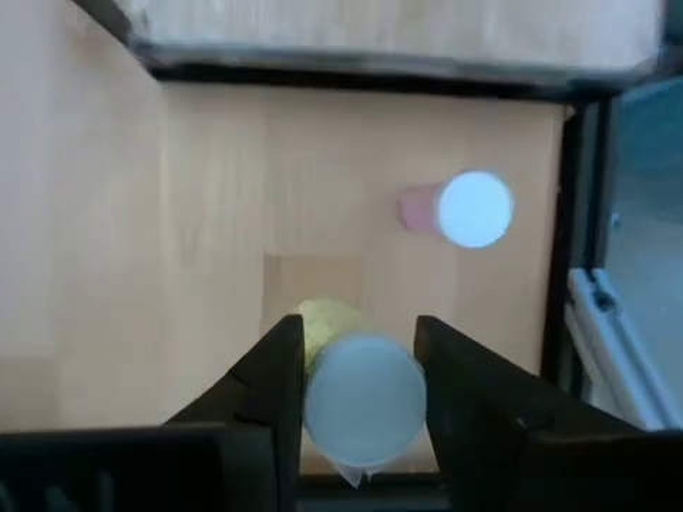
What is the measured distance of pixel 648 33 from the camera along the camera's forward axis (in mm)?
180

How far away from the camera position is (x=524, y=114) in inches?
8.92

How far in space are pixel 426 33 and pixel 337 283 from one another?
0.370 feet

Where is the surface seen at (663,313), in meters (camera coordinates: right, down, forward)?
(0.780, 0.140, 1.142)

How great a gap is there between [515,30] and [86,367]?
0.233 metres

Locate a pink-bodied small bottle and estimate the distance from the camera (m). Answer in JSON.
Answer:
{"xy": [471, 208], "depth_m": 0.160}

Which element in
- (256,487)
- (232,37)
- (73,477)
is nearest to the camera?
(73,477)

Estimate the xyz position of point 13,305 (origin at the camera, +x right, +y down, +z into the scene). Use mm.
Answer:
(-150, 22, 202)

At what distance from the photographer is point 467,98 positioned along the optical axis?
221 mm

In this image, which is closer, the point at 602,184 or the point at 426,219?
the point at 426,219

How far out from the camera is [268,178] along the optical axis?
21.2cm

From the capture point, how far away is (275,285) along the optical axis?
21.7 cm

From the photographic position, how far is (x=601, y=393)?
21.5cm

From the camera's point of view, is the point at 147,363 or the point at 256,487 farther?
the point at 147,363

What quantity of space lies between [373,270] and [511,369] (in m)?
0.146

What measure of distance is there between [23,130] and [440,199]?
0.181 metres

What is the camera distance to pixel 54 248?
0.661 feet

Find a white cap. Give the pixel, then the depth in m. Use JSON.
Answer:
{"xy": [362, 401], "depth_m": 0.090}

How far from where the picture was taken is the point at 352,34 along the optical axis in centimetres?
16.8
